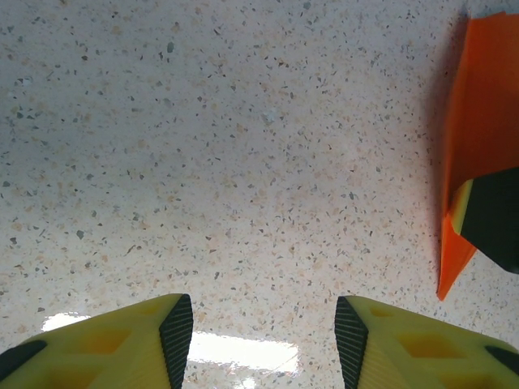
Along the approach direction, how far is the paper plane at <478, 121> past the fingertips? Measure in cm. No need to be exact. Approx. 16 centimeters.
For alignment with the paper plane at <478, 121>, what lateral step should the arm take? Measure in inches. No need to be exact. Roughly 6 inches to the right for the paper plane at <478, 121>.
